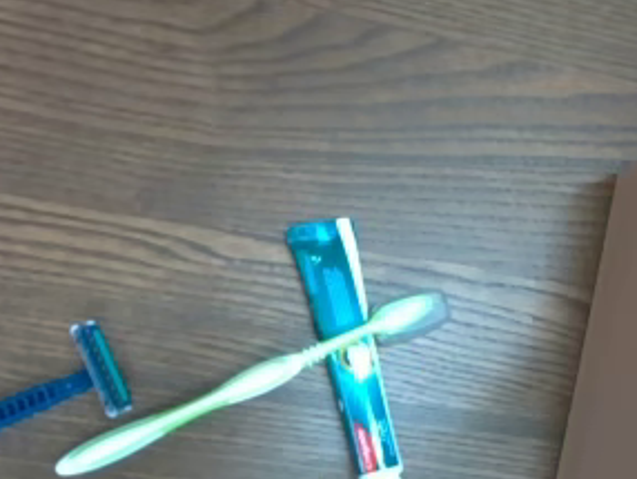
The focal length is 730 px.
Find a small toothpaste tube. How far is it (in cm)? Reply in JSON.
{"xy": [319, 239], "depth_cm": 35.2}
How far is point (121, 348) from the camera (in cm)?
33.5
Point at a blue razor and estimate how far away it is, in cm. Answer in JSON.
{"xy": [101, 377], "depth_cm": 31.9}
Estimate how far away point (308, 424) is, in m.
0.349
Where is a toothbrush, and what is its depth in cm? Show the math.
Pixel: (408, 315)
Opposite edges: (56, 465), (444, 300)
Apparent size = sqrt((444 - 56)^2 + (465 - 300)^2) = 422 px
True size ≈ 18.9 cm
Depth = focal length * true size / apparent size = 730 * 18.9 / 422 = 32.7 cm
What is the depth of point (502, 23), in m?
0.389
